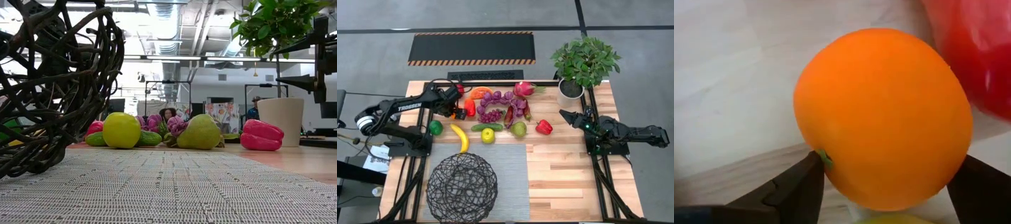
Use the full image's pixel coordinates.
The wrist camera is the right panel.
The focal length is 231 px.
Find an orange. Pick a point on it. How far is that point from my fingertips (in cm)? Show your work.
Where the fingertips would meet: at (882, 161), depth: about 11.0 cm
Orange: at (884, 115), depth: about 7.6 cm
Forward = object depth - fingertip depth = 7.6 - 11.0 = -3.4 cm
Right of the fingertips: about -0.2 cm
Down from the fingertips: about -2.1 cm
Straight-line distance = sqrt(forward^2 + right^2 + down^2) = sqrt((-3.4)^2 + (-0.2)^2 + (-2.1)^2) = 4.0 cm
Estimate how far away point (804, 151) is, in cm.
14.7
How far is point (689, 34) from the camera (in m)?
0.132
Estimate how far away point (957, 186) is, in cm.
8.9
